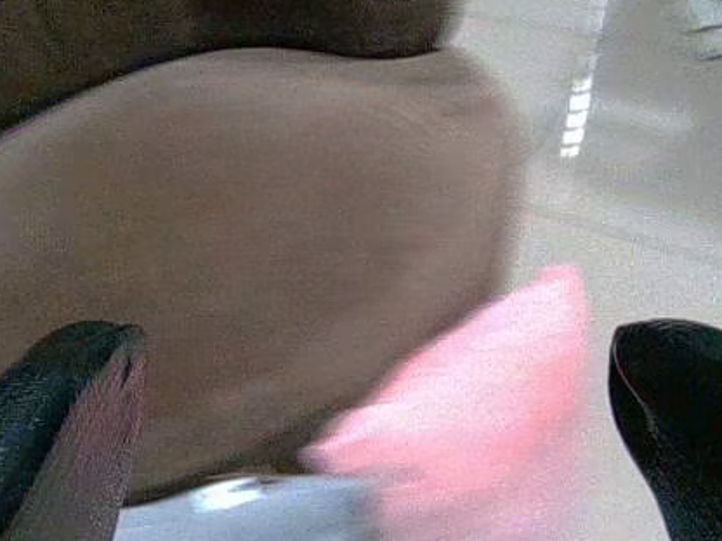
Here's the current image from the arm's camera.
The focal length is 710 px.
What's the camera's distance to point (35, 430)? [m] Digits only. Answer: 0.065
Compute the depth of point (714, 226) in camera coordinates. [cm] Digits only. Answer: 108.5
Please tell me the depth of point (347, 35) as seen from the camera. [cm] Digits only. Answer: 82.5
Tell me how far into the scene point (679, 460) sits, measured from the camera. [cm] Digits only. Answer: 8.9
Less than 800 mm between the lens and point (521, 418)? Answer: Yes.
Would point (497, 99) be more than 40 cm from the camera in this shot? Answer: Yes.
